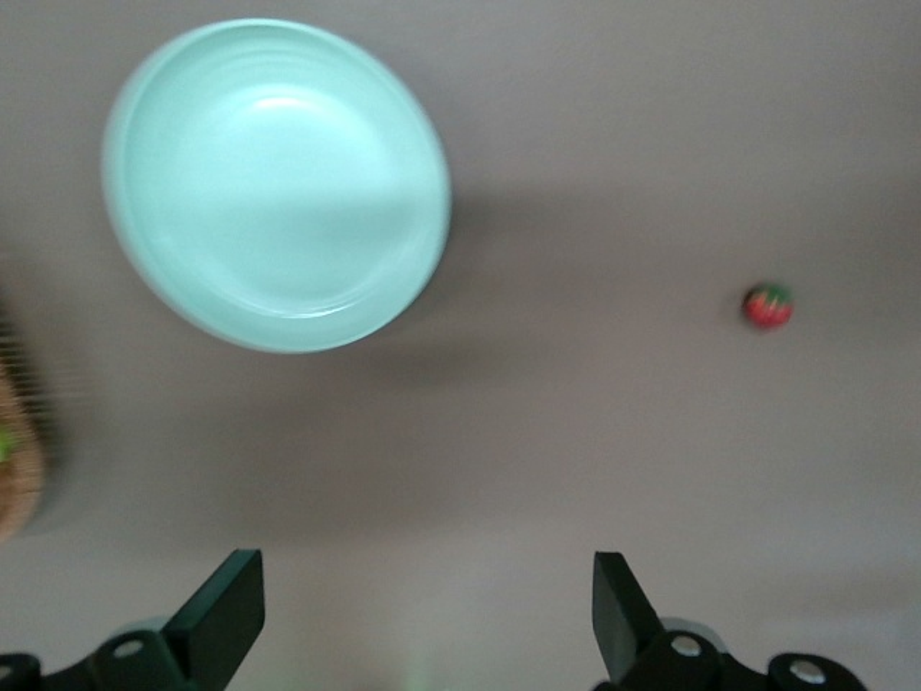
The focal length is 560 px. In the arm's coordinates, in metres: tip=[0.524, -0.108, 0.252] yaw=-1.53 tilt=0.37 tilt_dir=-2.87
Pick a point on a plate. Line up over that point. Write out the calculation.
Plate: at (277, 186)
Going straight down, the gripper lands at: (416, 296)
Offset right in the picture ≈ -0.084 m
Offset up in the picture ≈ 0.070 m
Picture right, in the arm's axes = (cos(yaw), sin(yaw)) = (cos(-1.53), sin(-1.53)) = (0.041, -0.999)
Picture up, in the arm's axes = (-sin(yaw), cos(yaw)) = (0.999, 0.041)
Move = offset right × picture right + offset up × picture up = -0.084 × (0.041, -0.999) + 0.070 × (0.999, 0.041) = (0.066, 0.087) m
Goal = tip + move = (0.524, -0.108) + (0.066, 0.087) = (0.590, -0.021) m
Length of the move = √(0.066² + 0.087²) = 0.109 m
Lined up before moving (within 0.02 m)? 0.109 ≥ 0.02, so no
